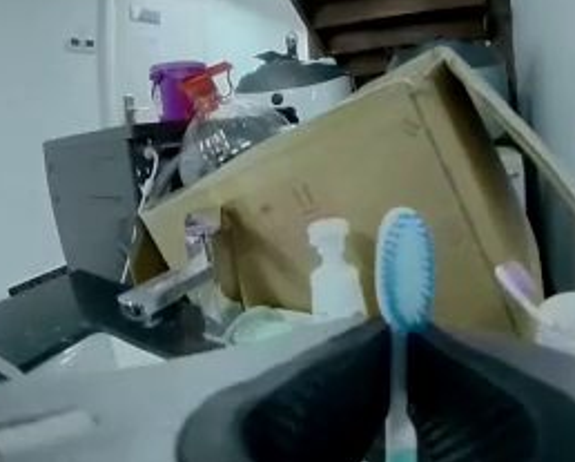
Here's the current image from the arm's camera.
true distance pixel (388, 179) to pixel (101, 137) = 73 centimetres
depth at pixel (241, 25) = 312 centimetres
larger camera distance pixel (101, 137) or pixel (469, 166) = Pixel (101, 137)
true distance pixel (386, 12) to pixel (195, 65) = 141 centimetres
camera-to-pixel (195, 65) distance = 87 centimetres
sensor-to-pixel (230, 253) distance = 46 centimetres
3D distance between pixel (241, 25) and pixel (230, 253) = 340 centimetres
